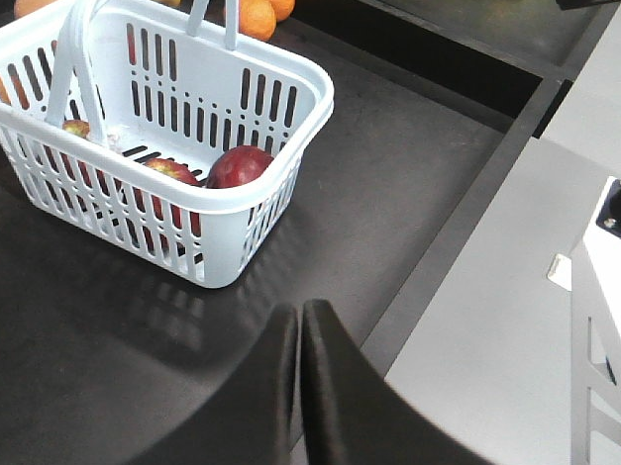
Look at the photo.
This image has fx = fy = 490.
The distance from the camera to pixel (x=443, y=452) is 6.2 centimeters.
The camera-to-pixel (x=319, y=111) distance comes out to 39.6 centimeters.
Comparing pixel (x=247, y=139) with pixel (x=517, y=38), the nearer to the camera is pixel (x=247, y=139).
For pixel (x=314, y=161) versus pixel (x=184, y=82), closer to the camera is pixel (x=184, y=82).
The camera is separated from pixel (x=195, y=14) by 43.3 centimeters.
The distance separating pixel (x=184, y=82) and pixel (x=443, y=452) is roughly 48.3 centimeters.
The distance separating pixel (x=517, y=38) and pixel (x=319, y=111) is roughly 59.7 centimeters.
